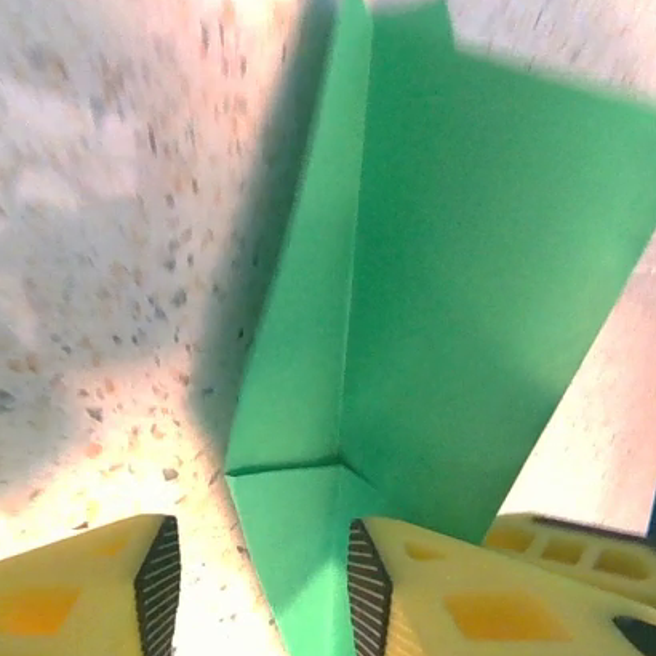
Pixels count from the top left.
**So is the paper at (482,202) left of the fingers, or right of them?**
right

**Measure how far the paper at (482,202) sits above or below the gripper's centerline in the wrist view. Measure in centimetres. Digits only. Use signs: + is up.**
+3.7

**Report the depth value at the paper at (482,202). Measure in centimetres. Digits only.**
12.3

